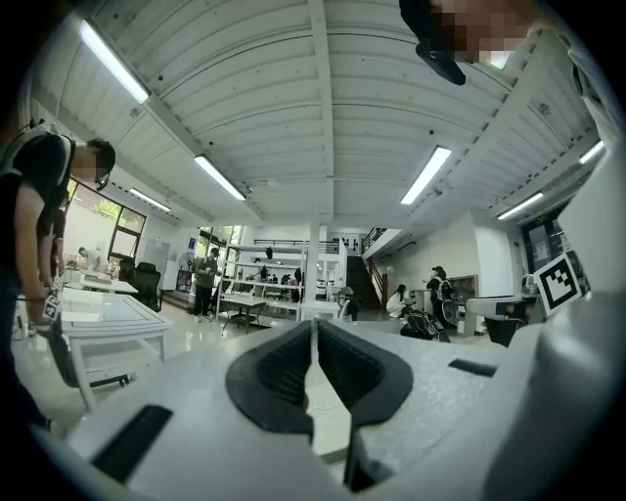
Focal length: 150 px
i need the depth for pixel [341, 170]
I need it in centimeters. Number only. 230.2
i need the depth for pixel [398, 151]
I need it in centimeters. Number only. 171.9
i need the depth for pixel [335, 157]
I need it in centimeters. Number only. 201.7
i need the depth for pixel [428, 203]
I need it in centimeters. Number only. 264.0
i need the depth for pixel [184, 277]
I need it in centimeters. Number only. 456.8
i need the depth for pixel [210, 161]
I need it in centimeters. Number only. 162.6
